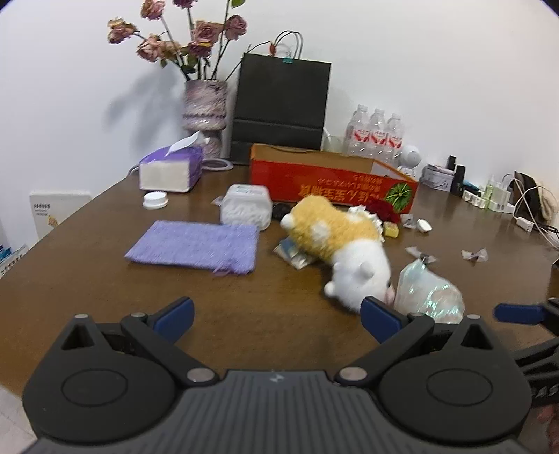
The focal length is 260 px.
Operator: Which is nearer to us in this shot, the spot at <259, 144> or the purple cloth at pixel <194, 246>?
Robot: the purple cloth at pixel <194, 246>
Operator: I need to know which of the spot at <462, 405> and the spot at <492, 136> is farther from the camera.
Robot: the spot at <492, 136>
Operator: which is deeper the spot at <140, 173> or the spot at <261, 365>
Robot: the spot at <140, 173>
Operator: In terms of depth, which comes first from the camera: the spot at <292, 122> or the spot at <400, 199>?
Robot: the spot at <400, 199>
